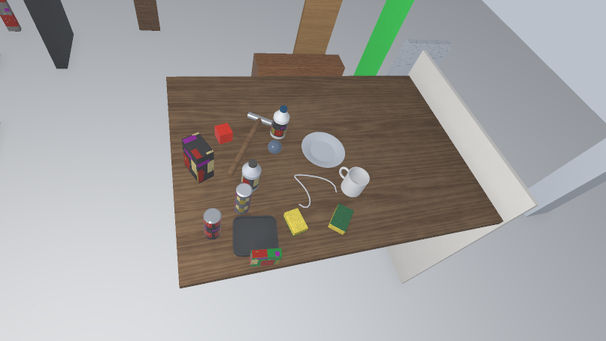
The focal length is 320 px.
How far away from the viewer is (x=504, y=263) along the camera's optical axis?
242.1cm

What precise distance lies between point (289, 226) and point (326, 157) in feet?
1.23

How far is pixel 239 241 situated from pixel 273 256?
0.15 metres

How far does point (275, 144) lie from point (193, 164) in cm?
33.3

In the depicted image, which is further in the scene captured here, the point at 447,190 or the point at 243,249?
the point at 447,190

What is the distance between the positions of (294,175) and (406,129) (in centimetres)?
66.8

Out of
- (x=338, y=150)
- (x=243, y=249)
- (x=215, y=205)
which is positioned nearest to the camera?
(x=243, y=249)

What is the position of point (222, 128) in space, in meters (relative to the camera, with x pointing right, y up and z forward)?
(-0.319, 0.168, 1.257)

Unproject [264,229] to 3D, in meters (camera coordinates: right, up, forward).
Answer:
(-0.136, -0.208, 1.110)

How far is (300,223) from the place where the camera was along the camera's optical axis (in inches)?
44.19

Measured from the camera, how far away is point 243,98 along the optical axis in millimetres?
1449

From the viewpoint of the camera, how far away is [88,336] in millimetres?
1588

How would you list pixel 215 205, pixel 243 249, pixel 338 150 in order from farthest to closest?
pixel 338 150 > pixel 215 205 > pixel 243 249

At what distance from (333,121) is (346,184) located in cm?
38.6

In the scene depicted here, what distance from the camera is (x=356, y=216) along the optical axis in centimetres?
123.1

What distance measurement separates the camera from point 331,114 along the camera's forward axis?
4.991 feet

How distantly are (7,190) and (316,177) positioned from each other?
1945 mm

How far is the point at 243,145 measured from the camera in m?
1.27

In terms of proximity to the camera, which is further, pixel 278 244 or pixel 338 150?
pixel 338 150

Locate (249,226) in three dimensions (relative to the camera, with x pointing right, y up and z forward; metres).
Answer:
(-0.185, -0.196, 1.104)

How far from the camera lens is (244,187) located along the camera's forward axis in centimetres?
103.7

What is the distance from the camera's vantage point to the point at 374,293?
2.06 metres

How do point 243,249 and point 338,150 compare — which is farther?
point 338,150
